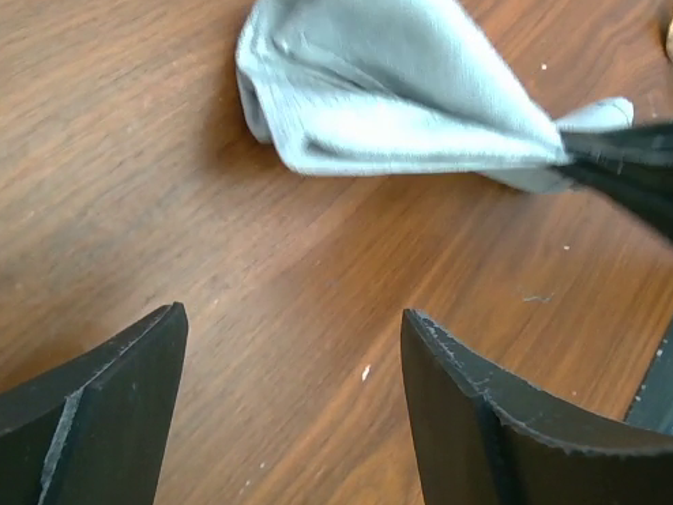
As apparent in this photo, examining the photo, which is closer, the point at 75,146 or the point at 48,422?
the point at 48,422

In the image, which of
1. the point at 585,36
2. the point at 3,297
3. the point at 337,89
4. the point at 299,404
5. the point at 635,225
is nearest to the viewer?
the point at 3,297

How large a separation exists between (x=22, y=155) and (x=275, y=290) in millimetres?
124

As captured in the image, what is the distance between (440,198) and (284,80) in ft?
0.447

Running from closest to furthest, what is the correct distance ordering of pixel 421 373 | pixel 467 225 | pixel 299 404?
pixel 421 373, pixel 299 404, pixel 467 225

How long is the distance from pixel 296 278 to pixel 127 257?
8.4 centimetres

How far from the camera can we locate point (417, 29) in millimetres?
228

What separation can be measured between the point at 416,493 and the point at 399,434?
0.038 metres

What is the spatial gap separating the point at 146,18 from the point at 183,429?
18.2 cm

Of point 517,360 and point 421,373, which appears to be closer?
point 421,373

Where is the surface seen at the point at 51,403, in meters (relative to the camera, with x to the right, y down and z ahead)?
(-0.043, 0.023, 0.080)

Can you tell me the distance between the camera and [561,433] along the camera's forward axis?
0.227 feet

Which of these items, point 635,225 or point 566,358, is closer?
point 566,358

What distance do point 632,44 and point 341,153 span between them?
411 mm

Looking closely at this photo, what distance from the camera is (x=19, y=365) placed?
19.6 cm

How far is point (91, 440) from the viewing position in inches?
3.40

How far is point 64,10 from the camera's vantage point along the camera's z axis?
207mm

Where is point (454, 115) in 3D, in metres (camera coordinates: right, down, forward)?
(0.058, -0.069, 0.263)

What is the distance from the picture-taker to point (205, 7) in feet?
0.797

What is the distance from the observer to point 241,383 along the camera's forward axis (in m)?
0.250

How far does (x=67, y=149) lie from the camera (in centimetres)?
20.7

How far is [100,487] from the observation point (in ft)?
0.297

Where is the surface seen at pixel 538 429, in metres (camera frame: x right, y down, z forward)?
(0.026, 0.023, 0.071)
